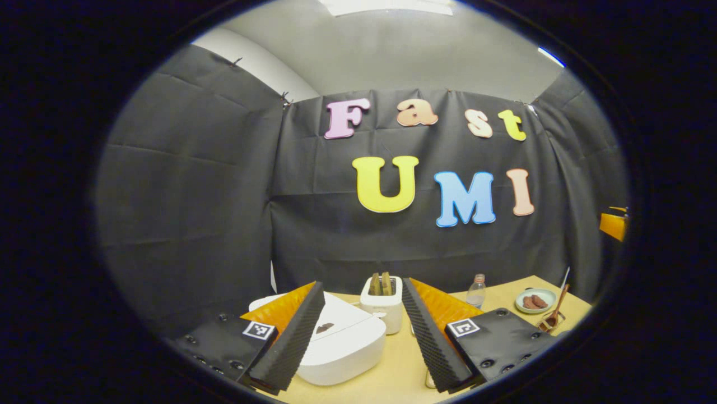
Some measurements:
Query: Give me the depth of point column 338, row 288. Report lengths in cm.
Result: Its depth is about 90.3 centimetres.
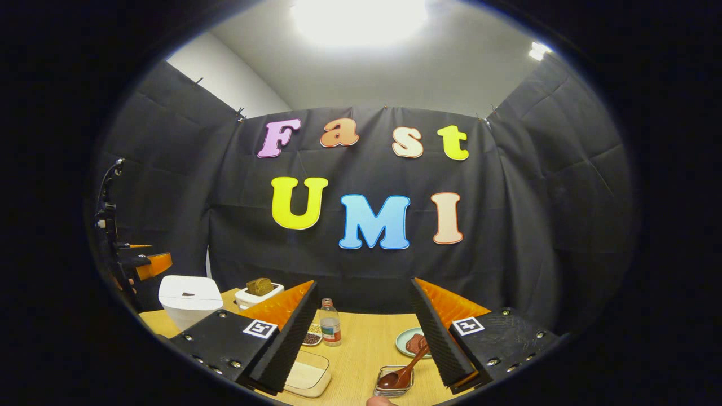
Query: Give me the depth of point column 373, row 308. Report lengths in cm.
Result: Its depth is about 81.3 centimetres.
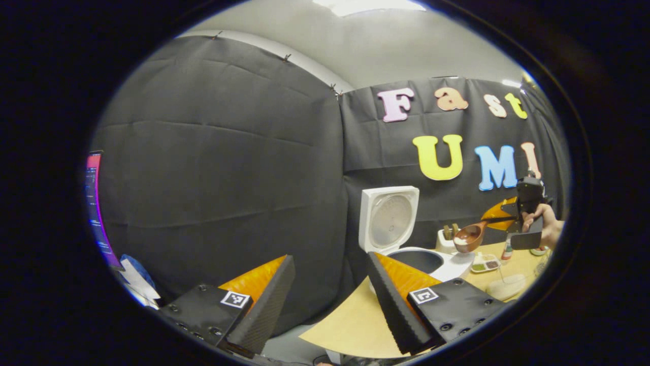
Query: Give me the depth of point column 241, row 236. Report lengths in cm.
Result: Its depth is about 63.7 centimetres.
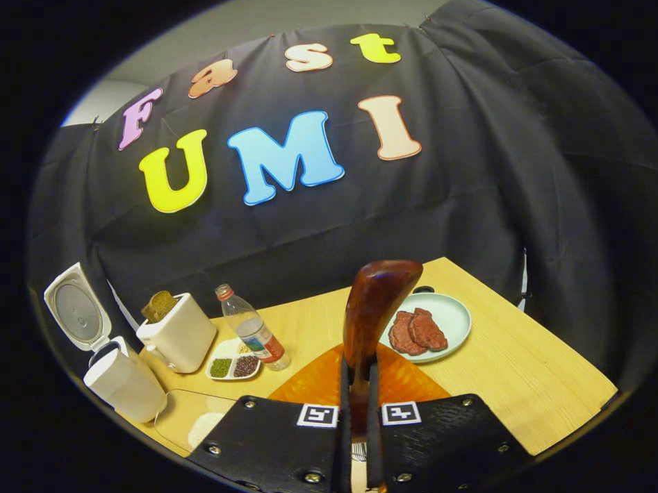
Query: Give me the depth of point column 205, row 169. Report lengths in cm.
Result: Its depth is about 69.5 centimetres.
